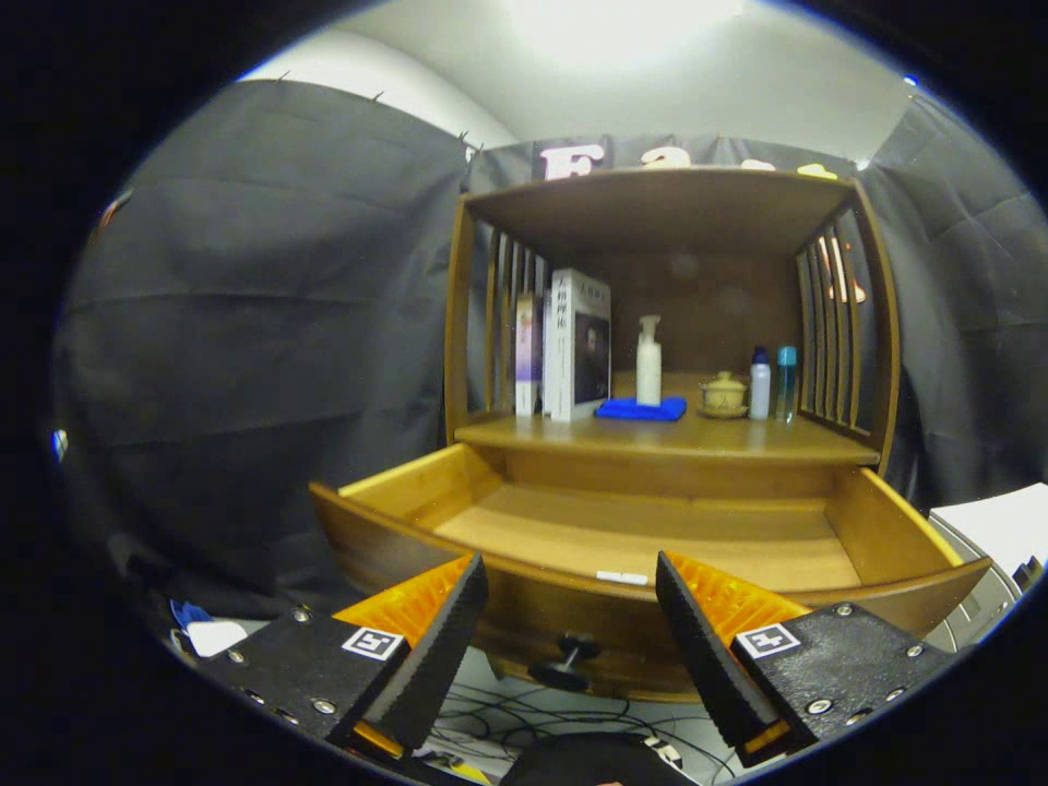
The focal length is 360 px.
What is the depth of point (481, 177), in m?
1.248
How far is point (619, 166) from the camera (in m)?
1.186
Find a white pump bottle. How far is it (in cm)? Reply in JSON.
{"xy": [648, 350], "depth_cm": 59.1}
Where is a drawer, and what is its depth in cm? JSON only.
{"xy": [808, 527], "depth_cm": 34.4}
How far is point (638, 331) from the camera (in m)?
0.698
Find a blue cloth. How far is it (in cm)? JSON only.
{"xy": [619, 407], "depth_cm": 57.7}
